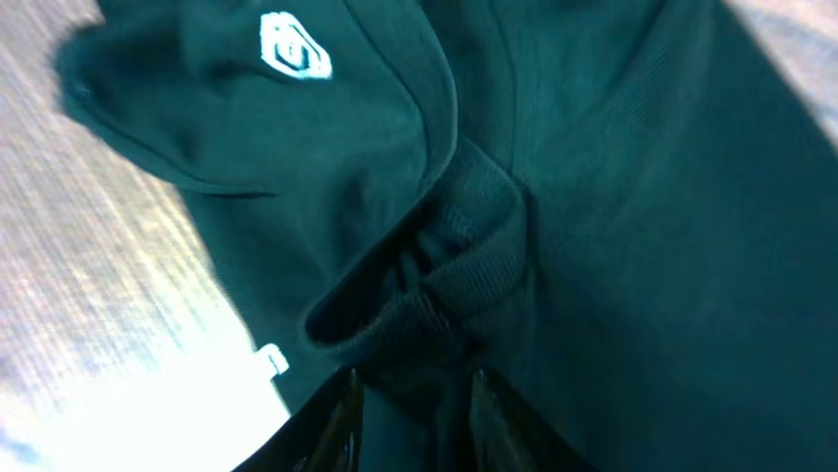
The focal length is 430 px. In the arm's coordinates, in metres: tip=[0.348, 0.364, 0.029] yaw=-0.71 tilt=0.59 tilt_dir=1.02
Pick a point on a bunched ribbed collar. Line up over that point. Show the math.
Bunched ribbed collar: pixel (451, 262)
Where the gripper would land: (421, 377)
Gap right in the picture ~ 0.008 m
Gap up in the picture ~ 0.029 m
Picture right, in the arm's axes = (cos(yaw), sin(yaw)) = (cos(-0.71), sin(-0.71)) = (0.758, -0.652)
Picture up, in the arm's axes = (-sin(yaw), cos(yaw)) = (0.652, 0.758)
Move = gap right * picture right + gap up * picture up = 0.008 * (0.758, -0.652) + 0.029 * (0.652, 0.758) = (0.025, 0.017) m
New position = tip + move = (0.348, 0.364) + (0.025, 0.017) = (0.373, 0.381) m
Distance to move = sqrt(0.025**2 + 0.017**2) = 0.030 m
Lined up already (within 0.02 m)? 0.030 >= 0.02, so no
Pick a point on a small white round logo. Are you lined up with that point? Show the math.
Small white round logo: pixel (293, 53)
Where the gripper would land: (421, 377)
Gap right in the picture ~ -0.036 m
Gap up in the picture ~ 0.088 m
Picture right, in the arm's axes = (cos(yaw), sin(yaw)) = (cos(-0.71), sin(-0.71)) = (0.758, -0.652)
Picture up, in the arm's axes = (-sin(yaw), cos(yaw)) = (0.652, 0.758)
Move = gap right * picture right + gap up * picture up = -0.036 * (0.758, -0.652) + 0.088 * (0.652, 0.758) = (0.030, 0.090) m
New position = tip + move = (0.348, 0.364) + (0.030, 0.090) = (0.378, 0.454) m
Distance to move = sqrt(0.030**2 + 0.090**2) = 0.095 m
Lined up (within 0.02 m)? 0.095 >= 0.02, so no
